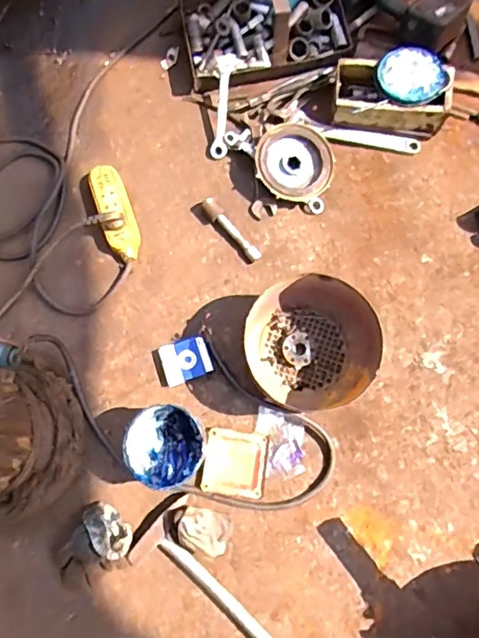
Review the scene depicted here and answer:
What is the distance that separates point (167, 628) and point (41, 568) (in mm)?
217

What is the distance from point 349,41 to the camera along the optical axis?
3.251ft

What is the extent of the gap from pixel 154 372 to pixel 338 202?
0.45 metres

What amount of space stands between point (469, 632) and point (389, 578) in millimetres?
141

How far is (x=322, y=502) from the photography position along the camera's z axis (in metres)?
0.89

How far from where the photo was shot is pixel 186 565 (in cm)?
86.0

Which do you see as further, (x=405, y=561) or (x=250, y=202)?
(x=250, y=202)

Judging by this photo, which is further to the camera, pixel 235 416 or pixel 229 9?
pixel 229 9

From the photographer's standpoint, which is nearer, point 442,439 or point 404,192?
point 442,439

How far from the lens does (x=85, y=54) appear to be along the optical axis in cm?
106.3

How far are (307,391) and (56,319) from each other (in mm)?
469

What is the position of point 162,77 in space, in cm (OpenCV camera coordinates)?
(-15.2, -48.2, 103.4)

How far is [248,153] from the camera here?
3.238 ft

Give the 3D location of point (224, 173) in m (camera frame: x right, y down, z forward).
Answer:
(-0.028, -0.277, 1.000)

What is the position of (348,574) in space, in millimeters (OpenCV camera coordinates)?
(167, 392, 863)

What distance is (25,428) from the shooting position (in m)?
0.77

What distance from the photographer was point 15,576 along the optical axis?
86.3 centimetres

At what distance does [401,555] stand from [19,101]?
1.09m

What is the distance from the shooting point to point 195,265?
0.97 meters

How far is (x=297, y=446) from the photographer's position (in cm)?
89.6

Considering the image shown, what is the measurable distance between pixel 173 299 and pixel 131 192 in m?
0.23
